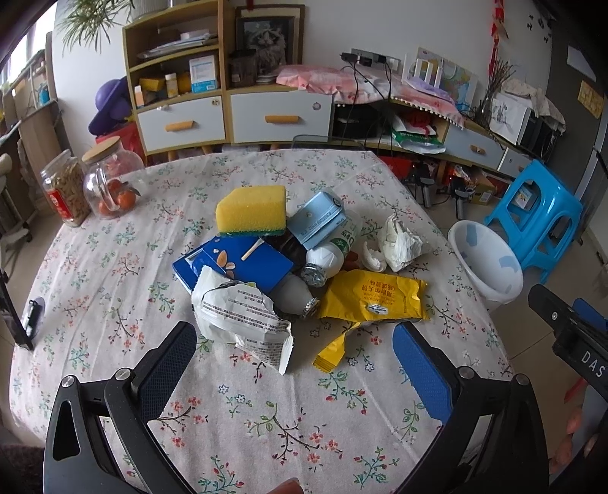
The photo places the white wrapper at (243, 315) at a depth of 17.9 cm.
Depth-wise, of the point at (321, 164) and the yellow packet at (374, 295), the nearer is the yellow packet at (374, 295).
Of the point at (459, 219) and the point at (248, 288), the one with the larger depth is the point at (459, 219).
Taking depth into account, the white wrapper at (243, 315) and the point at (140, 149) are 99.5 cm apart.
